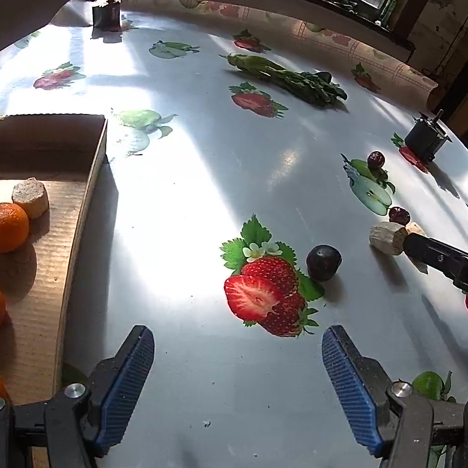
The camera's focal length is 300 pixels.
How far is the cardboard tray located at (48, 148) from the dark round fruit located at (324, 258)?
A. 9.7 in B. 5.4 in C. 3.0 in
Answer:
A
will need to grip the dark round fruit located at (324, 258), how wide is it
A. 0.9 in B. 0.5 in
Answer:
A
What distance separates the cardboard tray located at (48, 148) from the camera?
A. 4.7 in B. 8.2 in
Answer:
B
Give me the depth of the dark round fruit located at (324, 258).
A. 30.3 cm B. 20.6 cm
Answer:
B
